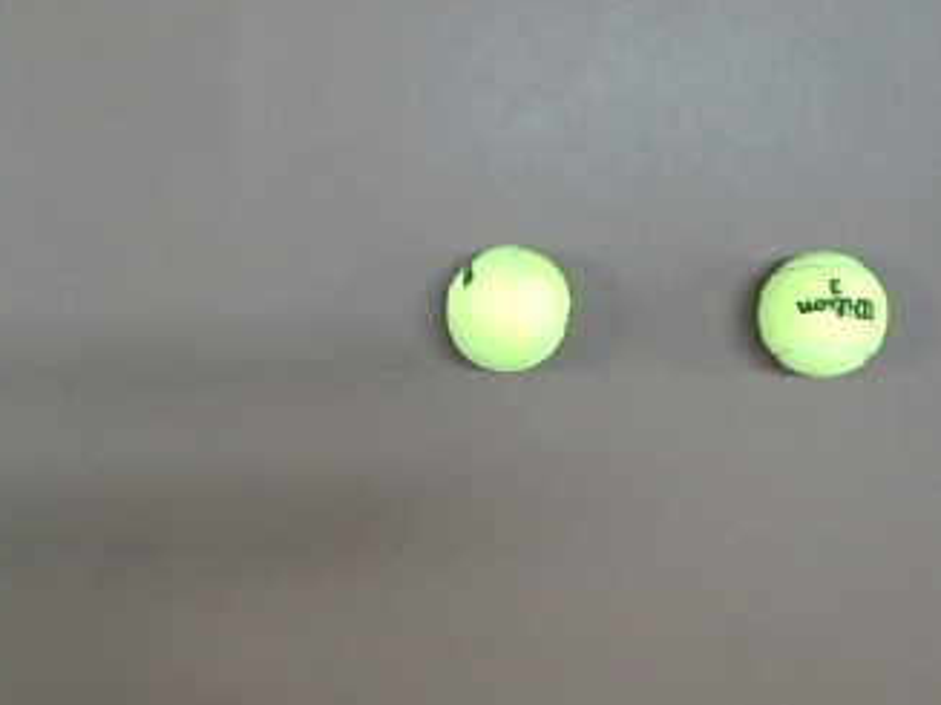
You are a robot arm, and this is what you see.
how wide the ball seen at 507,294 is? [centimeters] Roughly is fine. Tell me briefly.
Answer:
A gripper closing on the ball seen at 507,294 needs an opening of about 6 cm.
